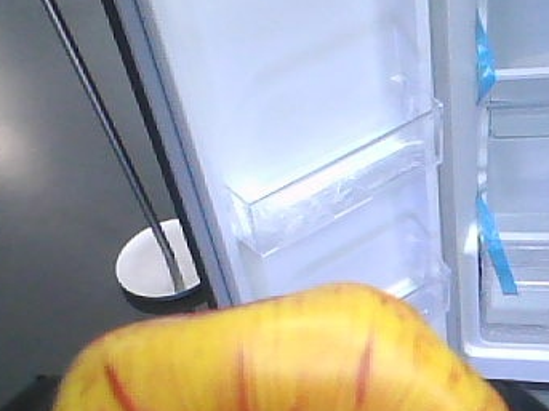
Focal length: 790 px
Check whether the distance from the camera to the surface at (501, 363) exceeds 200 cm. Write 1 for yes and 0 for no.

0

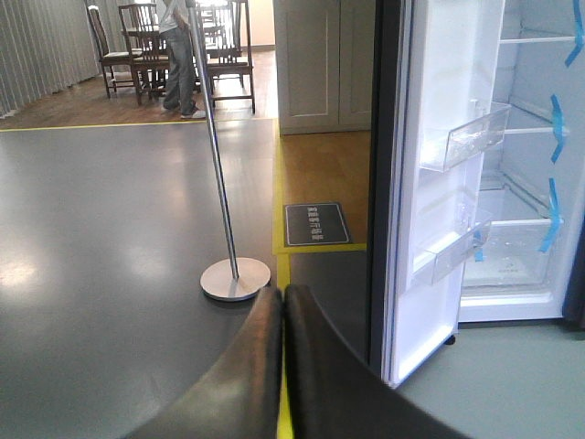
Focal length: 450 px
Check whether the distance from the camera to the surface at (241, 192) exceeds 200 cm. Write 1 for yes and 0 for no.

1

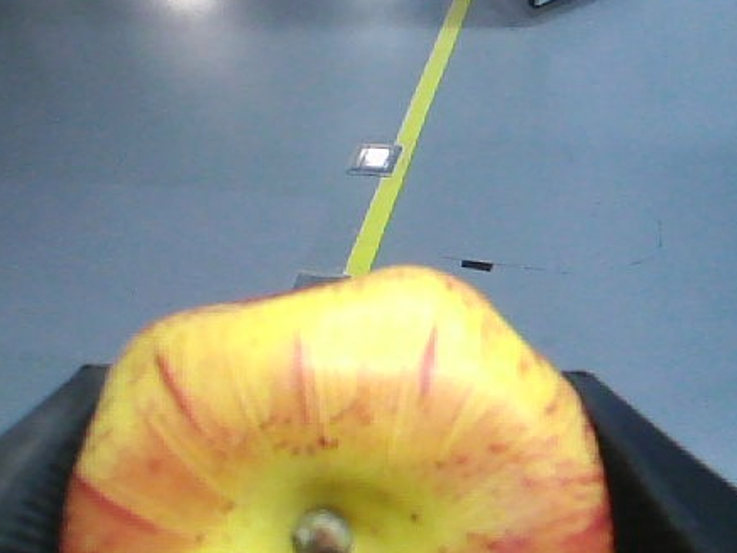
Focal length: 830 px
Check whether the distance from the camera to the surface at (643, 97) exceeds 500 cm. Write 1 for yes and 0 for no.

0

